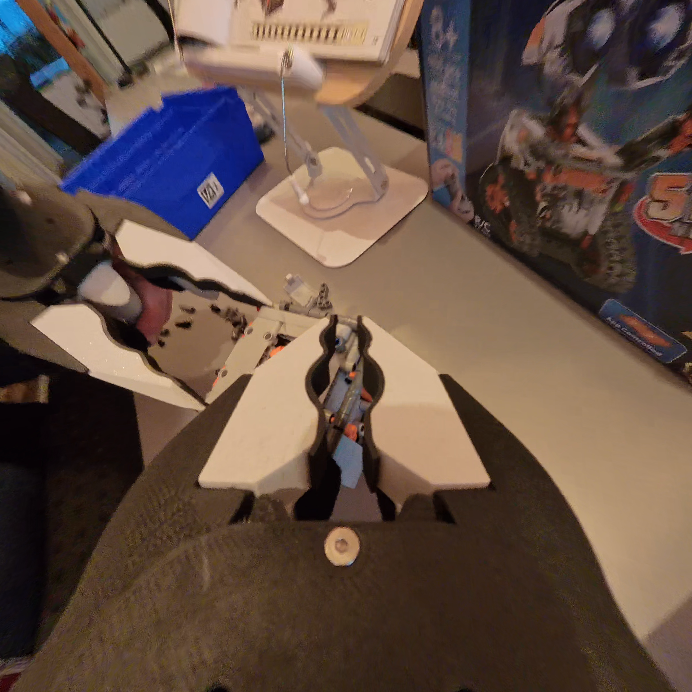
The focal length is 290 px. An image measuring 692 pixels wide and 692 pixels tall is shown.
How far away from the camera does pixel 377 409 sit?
81 mm

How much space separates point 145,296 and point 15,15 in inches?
241.20

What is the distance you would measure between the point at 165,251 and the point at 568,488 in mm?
303

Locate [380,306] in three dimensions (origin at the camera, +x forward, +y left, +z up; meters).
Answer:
(0.301, -0.036, 0.041)

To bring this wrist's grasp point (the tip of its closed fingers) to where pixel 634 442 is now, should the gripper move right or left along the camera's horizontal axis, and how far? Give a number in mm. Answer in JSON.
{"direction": "right", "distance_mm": 190}

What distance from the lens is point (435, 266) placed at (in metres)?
0.305

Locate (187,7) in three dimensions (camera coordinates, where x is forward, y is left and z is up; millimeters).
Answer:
(249, 136, 290)

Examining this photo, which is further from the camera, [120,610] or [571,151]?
[571,151]

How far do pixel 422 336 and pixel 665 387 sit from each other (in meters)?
0.169

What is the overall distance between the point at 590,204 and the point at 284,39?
0.792 ft

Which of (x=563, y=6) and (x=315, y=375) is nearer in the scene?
(x=315, y=375)

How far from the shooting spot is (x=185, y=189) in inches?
16.67

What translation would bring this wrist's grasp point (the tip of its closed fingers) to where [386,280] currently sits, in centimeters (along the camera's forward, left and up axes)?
(16.3, -4.4, 5.7)

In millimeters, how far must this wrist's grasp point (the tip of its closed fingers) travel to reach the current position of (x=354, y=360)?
27

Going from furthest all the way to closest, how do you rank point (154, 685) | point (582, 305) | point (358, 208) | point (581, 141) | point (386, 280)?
1. point (358, 208)
2. point (386, 280)
3. point (582, 305)
4. point (581, 141)
5. point (154, 685)

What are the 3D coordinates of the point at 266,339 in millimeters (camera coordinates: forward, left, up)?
(185, 51, 4)

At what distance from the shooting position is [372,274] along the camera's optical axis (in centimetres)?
32.5

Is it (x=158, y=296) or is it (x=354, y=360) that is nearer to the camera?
(x=354, y=360)

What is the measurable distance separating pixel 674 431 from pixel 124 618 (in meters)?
0.285

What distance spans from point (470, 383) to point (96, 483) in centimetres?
35.7

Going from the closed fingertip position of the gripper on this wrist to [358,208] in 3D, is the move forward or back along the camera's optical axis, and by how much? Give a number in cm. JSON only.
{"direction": "forward", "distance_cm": 22.6}

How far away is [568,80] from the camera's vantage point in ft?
0.509

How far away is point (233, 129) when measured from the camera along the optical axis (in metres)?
0.450

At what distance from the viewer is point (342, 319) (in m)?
0.176

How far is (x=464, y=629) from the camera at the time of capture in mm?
41

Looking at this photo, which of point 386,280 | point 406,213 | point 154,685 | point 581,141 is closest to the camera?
point 154,685

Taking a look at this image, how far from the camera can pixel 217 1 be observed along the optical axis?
0.243 m
